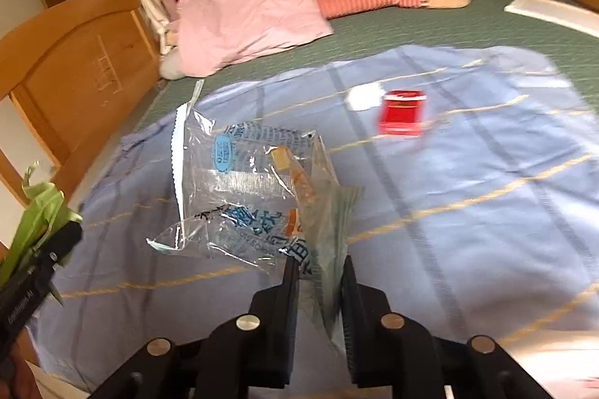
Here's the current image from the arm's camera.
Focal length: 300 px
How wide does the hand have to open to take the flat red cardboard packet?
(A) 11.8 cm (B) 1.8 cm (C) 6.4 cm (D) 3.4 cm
C

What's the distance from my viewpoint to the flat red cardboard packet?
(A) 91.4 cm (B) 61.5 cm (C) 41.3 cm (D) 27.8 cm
C

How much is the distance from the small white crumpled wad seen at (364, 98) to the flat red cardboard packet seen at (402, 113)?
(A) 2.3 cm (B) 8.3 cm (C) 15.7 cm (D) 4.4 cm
B

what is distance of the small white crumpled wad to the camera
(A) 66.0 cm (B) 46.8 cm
B

